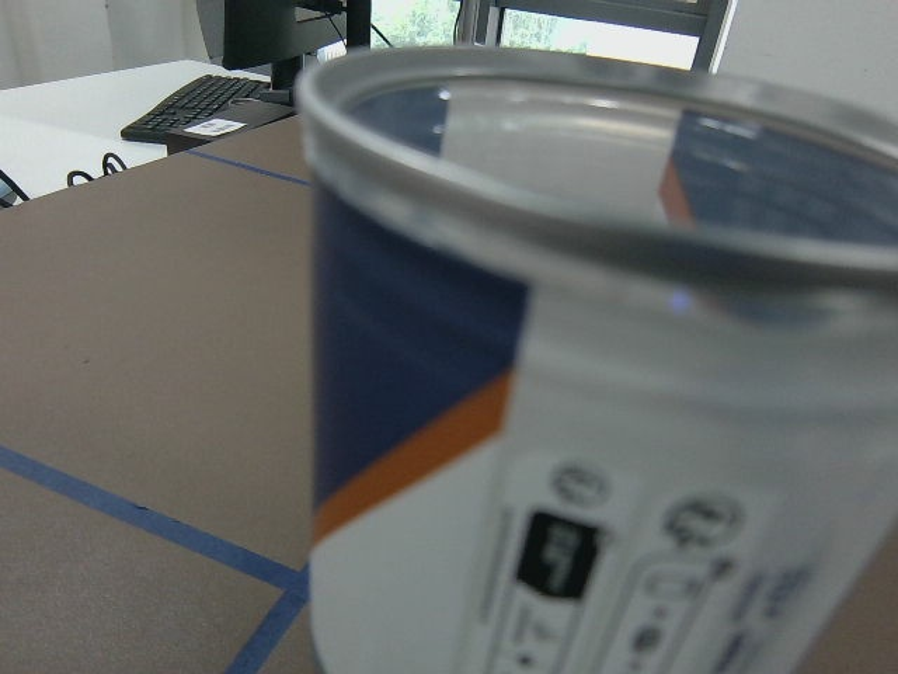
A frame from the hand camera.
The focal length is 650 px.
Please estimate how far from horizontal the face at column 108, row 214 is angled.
0 degrees.
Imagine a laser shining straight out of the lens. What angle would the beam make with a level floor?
32 degrees.
